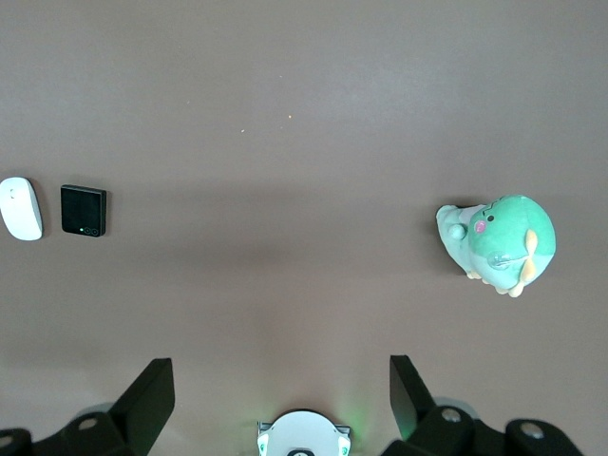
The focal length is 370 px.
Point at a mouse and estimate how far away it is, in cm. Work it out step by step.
Location: (20, 209)
Endpoints: (12, 177), (26, 239)
Size in pixels = √((26 - 12)² + (239 - 177)²) = 64 px
Physical size ≈ 11.3 cm
Distance from the camera = focal length · physical size / size in pixels = 370 · 11.3 / 64 = 65.3 cm
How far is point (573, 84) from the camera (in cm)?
56.2
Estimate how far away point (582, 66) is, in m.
0.555
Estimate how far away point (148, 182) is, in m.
0.635
